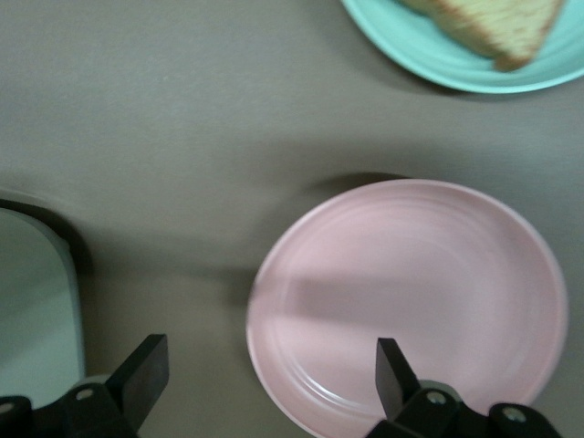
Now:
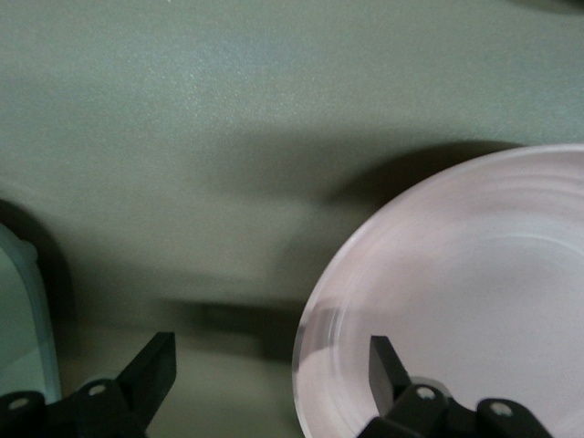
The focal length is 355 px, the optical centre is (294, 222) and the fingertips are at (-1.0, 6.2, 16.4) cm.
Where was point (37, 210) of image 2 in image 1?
[70, 216]
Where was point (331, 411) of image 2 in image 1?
[274, 350]
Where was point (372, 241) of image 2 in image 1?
[317, 225]
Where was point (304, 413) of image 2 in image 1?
[255, 354]
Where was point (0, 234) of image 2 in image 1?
[48, 233]
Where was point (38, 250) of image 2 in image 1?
[70, 244]
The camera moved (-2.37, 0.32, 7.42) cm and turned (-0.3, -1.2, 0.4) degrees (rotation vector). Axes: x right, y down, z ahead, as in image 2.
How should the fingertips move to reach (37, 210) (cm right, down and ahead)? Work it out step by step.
Same point in image 1: (70, 216)
Lens distortion: small
Corrected for the turn = (70, 216) rotated by (0.3, 1.2, -0.4) degrees = (80, 216)
Disparity in x = 80 - 37 = 43 px
Pixels from centre = 80 - 294 = -214 px
Depth = (focal length · move right - pixels from centre · move ahead) / disparity = (355 · (-2.37) - (-214) · 7.42) / 43 = (-841.35 - (-1587.88)) / 43 = 746.53 / 43 = 17.4 cm
Right of the camera ≈ -12.8 cm
Down from the camera ≈ -0.6 cm
From the fingertips = (right, down, depth) - fingertips = (-12.8, -0.6, 17.4) - (-1.0, 6.2, 16.4) = (-11.8, -6.8, 1.0) cm
Between the fingers? no
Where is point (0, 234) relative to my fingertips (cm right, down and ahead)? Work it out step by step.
Same point in image 1: (48, 233)
Lens distortion: small
Corrected for the turn = (48, 233) rotated by (0.3, 1.2, -0.4) degrees = (59, 233)
Disparity in x = 59 - 0 = 59 px
Pixels from centre = 59 - 294 = -235 px
Depth = (focal length · move right - pixels from centre · move ahead) / disparity = (355 · (-2.37) - (-235) · 7.42) / 59 = (-841.35 - (-1743.7)) / 59 = 902.35 / 59 = 15.3 cm
Right of the camera ≈ -12.9 cm
Down from the camera ≈ 0.5 cm
From the fingertips = (right, down, depth) - fingertips = (-12.9, 0.5, 15.3) - (-1.0, 6.2, 16.4) = (-11.9, -5.7, -1.1) cm
Between the fingers? no
